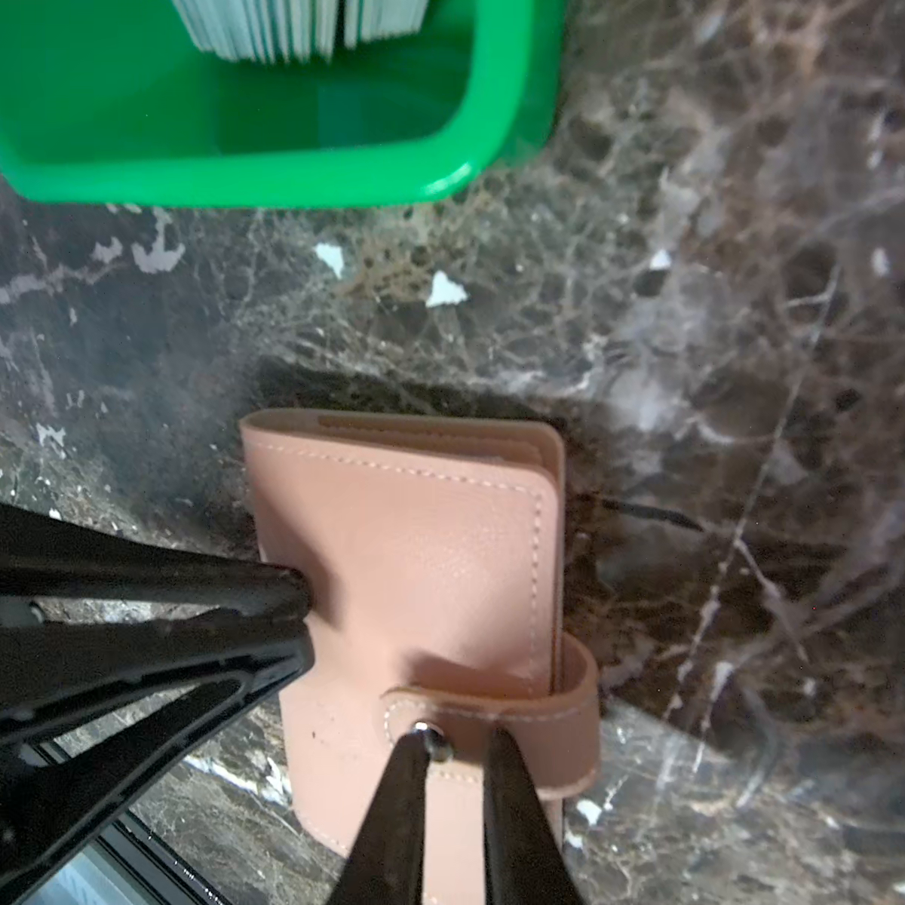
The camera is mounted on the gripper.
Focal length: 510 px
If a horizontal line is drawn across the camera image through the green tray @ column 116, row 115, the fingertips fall below it.
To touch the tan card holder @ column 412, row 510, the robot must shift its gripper 0.6 cm left, 3.8 cm up and 2.1 cm forward.
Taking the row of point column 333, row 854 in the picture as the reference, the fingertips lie above it.
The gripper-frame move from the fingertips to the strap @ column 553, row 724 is 2.0 cm right, 0.8 cm up and 0.1 cm forward.
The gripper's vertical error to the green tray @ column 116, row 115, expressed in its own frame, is 10.0 cm up.
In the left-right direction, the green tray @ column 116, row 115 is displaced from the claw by 6.1 cm left.
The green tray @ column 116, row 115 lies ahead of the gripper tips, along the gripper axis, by 5.2 cm.
